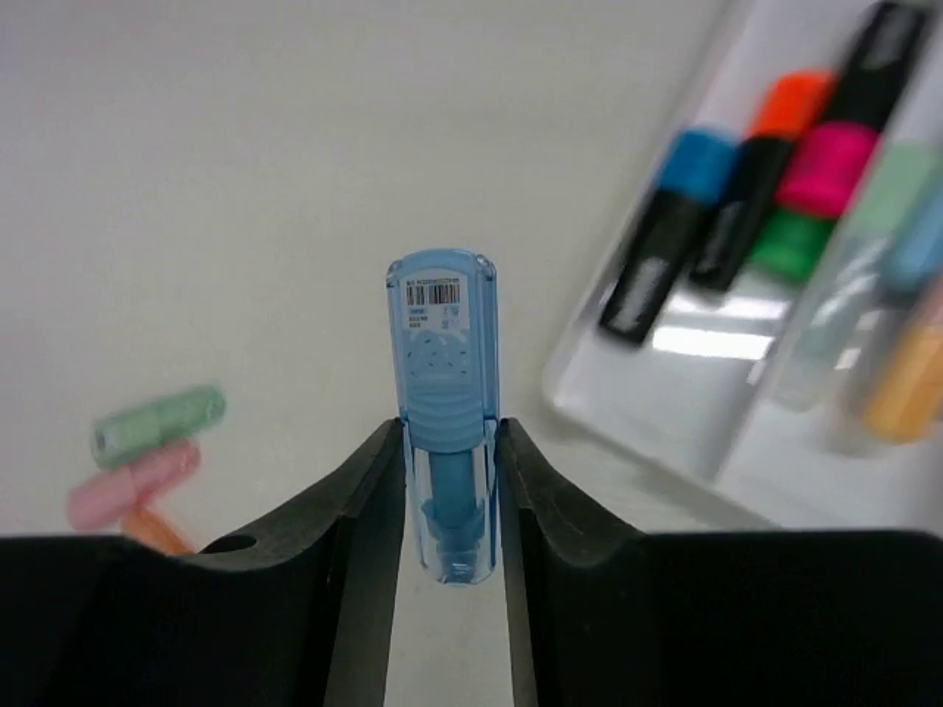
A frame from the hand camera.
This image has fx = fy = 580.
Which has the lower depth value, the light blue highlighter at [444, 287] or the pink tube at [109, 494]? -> the light blue highlighter
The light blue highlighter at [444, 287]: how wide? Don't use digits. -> two centimetres
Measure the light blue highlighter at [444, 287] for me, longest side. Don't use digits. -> eight centimetres
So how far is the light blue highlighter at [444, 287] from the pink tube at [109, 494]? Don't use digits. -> twenty-eight centimetres
